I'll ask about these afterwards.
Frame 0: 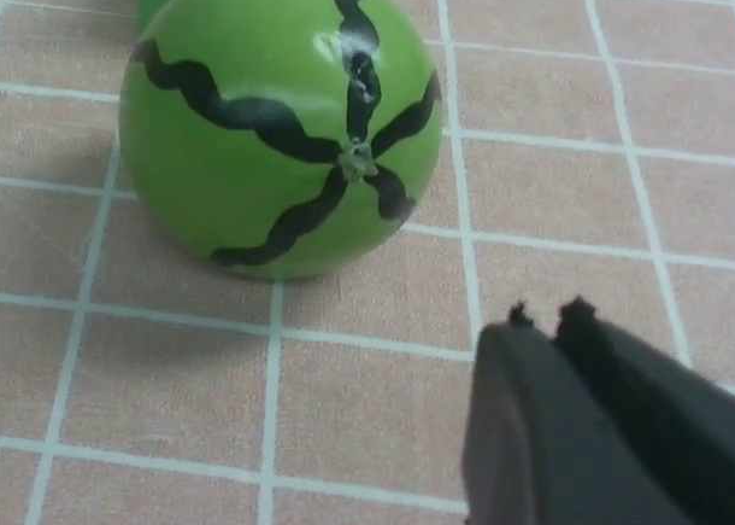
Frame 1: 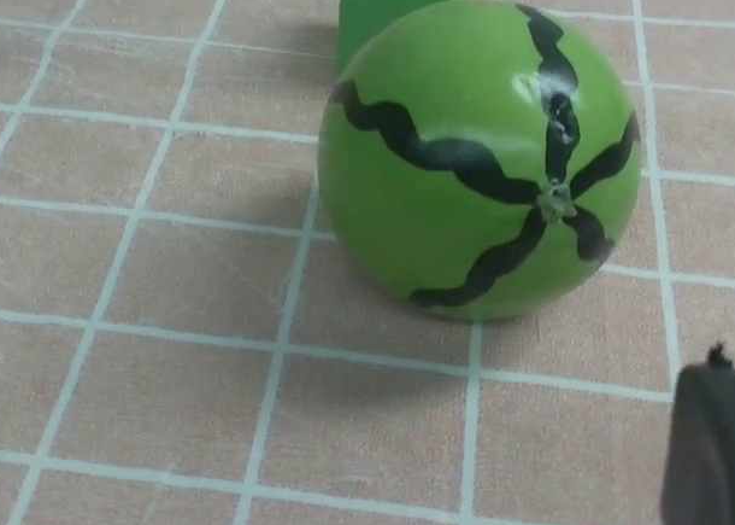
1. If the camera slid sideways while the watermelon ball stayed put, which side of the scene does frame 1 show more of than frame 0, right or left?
left
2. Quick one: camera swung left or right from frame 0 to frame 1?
left
